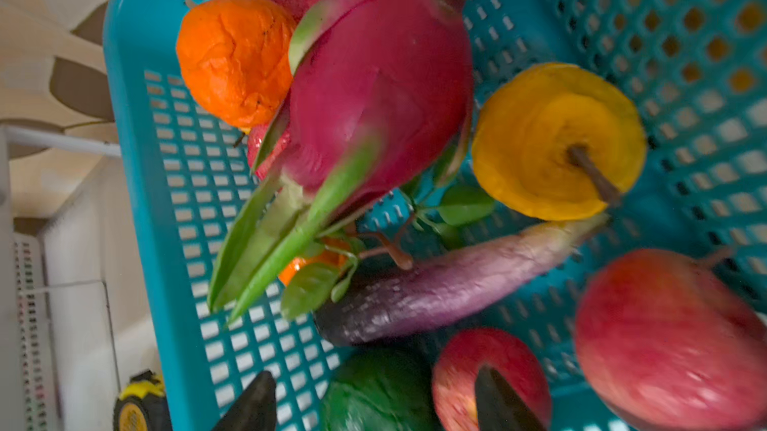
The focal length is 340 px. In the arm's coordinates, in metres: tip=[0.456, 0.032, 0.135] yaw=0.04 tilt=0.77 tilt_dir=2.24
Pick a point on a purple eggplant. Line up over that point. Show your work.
Purple eggplant: at (446, 284)
Where the gripper would land: (463, 321)
Offset right in the picture: about -0.006 m
Offset up in the picture: about 0.018 m
Picture right, in the arm's axes = (cos(yaw), sin(yaw)) = (cos(0.04), sin(0.04)) = (0.999, 0.040)
Picture up, in the arm's axes = (-sin(yaw), cos(yaw)) = (-0.040, 0.999)
Move = offset right * picture right + offset up * picture up = -0.006 * (0.999, 0.040) + 0.018 * (-0.040, 0.999) = (-0.007, 0.018) m
Target = tip + move = (0.456, 0.032) + (-0.007, 0.018) = (0.449, 0.050) m
Length of the move = sqrt((-0.007)^2 + 0.018^2) = 0.019 m
Lined up to begin with (within 0.02 m)? 0.019 < 0.02, so yes
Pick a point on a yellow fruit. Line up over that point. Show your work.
Yellow fruit: at (558, 142)
Where the gripper would land: (463, 321)
Offset right in the picture: about 0.049 m
Offset up in the picture: about 0.070 m
Picture right, in the arm's axes = (cos(yaw), sin(yaw)) = (cos(0.04), sin(0.04)) = (0.999, 0.040)
Picture up, in the arm's axes = (-sin(yaw), cos(yaw)) = (-0.040, 0.999)
Move = offset right * picture right + offset up * picture up = 0.049 * (0.999, 0.040) + 0.070 * (-0.040, 0.999) = (0.046, 0.072) m
Target = tip + move = (0.456, 0.032) + (0.046, 0.072) = (0.502, 0.104) m
Length of the move = sqrt(0.046^2 + 0.072^2) = 0.085 m
Lined up to begin with (within 0.02 m)? 0.085 >= 0.02, so no
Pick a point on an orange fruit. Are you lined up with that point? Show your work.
Orange fruit: at (237, 58)
Where the gripper would land: (463, 321)
Offset right in the picture: about -0.089 m
Offset up in the picture: about 0.124 m
Picture right, in the arm's axes = (cos(yaw), sin(yaw)) = (cos(0.04), sin(0.04)) = (0.999, 0.040)
Picture up, in the arm's axes = (-sin(yaw), cos(yaw)) = (-0.040, 0.999)
Move = offset right * picture right + offset up * picture up = -0.089 * (0.999, 0.040) + 0.124 * (-0.040, 0.999) = (-0.094, 0.120) m
Target = tip + move = (0.456, 0.032) + (-0.094, 0.120) = (0.362, 0.152) m
Length of the move = sqrt((-0.094)^2 + 0.120^2) = 0.152 m
Lined up (within 0.02 m)? 0.152 >= 0.02, so no
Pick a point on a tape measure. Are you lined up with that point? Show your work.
Tape measure: at (135, 420)
Where the gripper would land: (463, 321)
Offset right in the picture: about -0.302 m
Offset up in the picture: about -0.110 m
Picture right, in the arm's axes = (cos(yaw), sin(yaw)) = (cos(0.04), sin(0.04)) = (0.999, 0.040)
Picture up, in the arm's axes = (-sin(yaw), cos(yaw)) = (-0.040, 0.999)
Move = offset right * picture right + offset up * picture up = -0.302 * (0.999, 0.040) + (-0.110) * (-0.040, 0.999) = (-0.297, -0.122) m
Target = tip + move = (0.456, 0.032) + (-0.297, -0.122) = (0.159, -0.090) m
Length of the move = sqrt((-0.297)^2 + (-0.122)^2) = 0.321 m
Lined up (within 0.02 m)? 0.321 >= 0.02, so no
